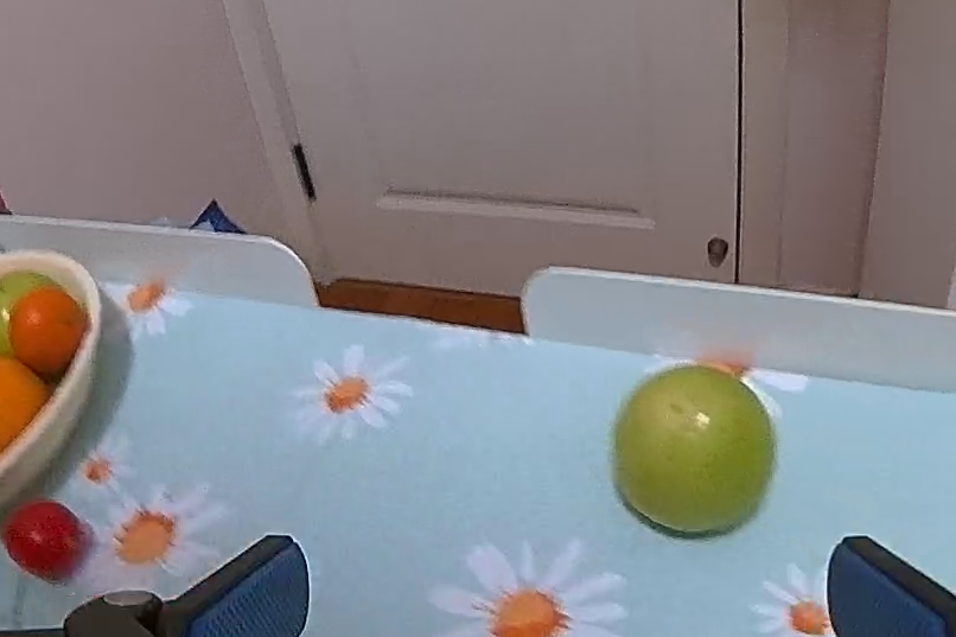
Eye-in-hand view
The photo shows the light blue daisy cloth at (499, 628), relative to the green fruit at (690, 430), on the left.
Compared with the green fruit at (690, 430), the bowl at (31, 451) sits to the left in the photo.
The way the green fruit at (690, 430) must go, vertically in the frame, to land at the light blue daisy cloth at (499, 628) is down.
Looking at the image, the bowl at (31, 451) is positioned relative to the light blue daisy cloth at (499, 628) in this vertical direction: up.
